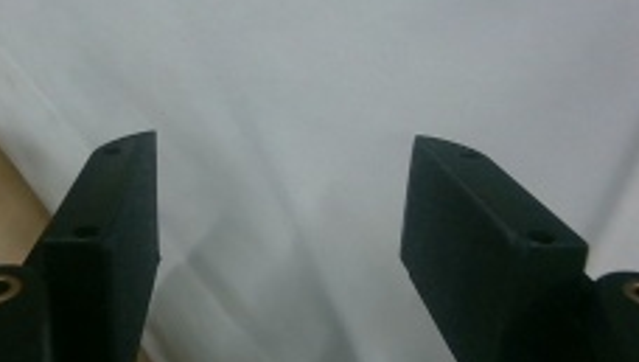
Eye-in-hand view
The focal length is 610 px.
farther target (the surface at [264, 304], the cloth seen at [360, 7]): the cloth seen at [360, 7]
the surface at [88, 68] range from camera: 150 millimeters
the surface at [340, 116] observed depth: 167 millimeters
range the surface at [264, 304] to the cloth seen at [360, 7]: 117 millimeters
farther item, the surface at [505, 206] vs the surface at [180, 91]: the surface at [180, 91]
